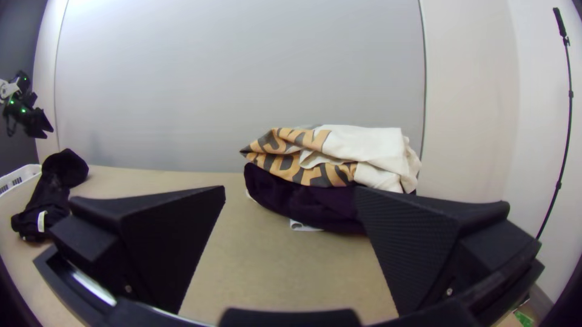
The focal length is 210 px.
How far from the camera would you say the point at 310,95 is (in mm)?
656

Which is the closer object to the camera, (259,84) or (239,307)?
(239,307)

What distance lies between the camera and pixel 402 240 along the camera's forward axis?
6.1cm

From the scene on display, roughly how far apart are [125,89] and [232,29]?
484 millimetres

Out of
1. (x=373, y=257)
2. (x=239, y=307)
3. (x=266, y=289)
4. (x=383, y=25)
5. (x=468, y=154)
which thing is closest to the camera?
(x=239, y=307)

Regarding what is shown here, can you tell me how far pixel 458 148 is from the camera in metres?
0.523

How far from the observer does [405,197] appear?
2.67 inches

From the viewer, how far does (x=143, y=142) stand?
65.0cm

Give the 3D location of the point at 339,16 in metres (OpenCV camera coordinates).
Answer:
(0.163, -0.412, 0.601)

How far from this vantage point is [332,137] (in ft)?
1.089

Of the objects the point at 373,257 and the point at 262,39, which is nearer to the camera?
the point at 373,257

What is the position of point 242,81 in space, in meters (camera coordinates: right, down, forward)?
(-0.155, -0.183, 0.634)

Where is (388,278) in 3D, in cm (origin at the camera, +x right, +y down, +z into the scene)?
(4.1, 5.8, 6.6)

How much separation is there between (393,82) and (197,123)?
0.695 metres

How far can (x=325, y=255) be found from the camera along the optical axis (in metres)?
0.253

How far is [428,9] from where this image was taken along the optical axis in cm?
55.0

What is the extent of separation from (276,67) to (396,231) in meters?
0.628

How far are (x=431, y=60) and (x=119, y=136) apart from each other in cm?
126.3

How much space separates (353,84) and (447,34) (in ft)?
1.348

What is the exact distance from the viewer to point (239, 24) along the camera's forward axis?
0.591 metres

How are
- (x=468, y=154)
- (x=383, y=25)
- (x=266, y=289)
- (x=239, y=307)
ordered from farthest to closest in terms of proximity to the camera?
(x=383, y=25) > (x=468, y=154) > (x=266, y=289) > (x=239, y=307)

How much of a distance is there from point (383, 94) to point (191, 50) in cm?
67.4

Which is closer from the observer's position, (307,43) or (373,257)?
(373,257)
